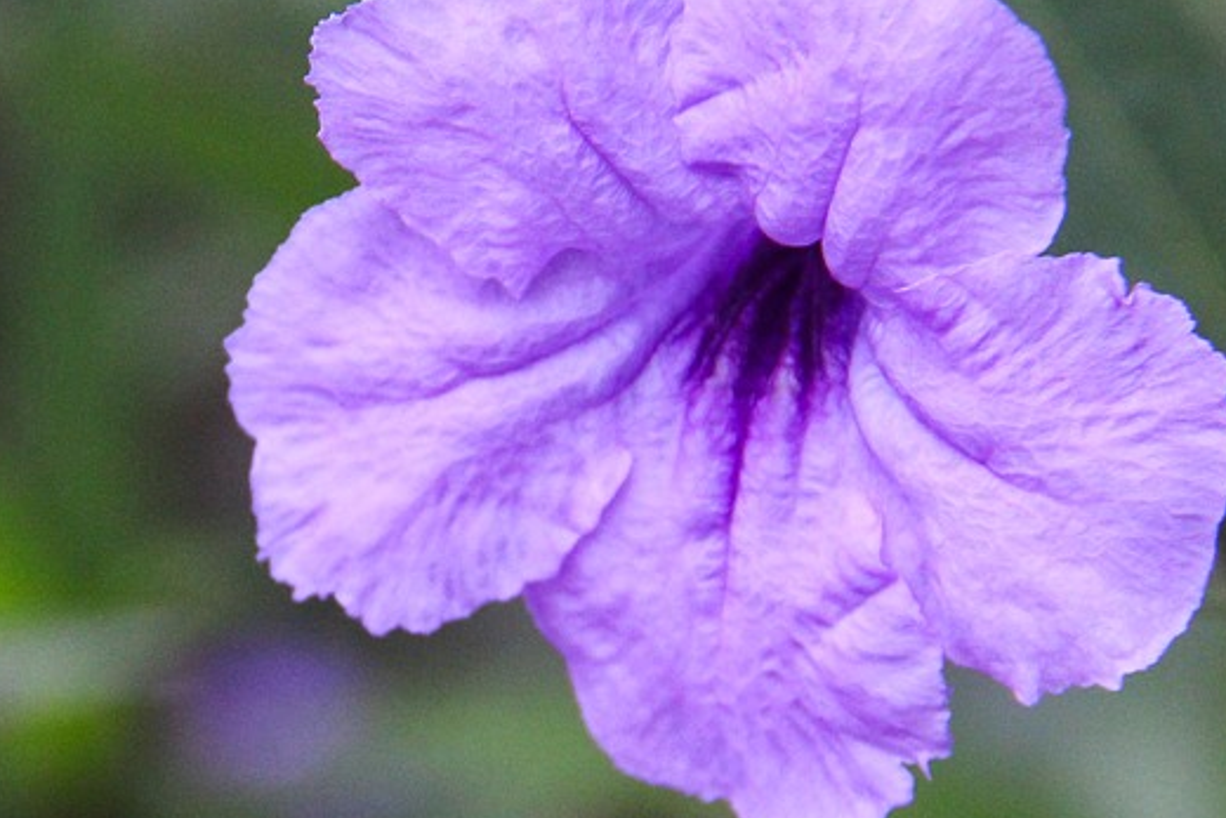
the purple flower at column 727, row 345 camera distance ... 18.9 centimetres.
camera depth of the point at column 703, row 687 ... 18.3 centimetres.
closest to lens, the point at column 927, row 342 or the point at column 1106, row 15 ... The point at column 927, row 342.
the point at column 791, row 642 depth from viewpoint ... 18.2 centimetres.
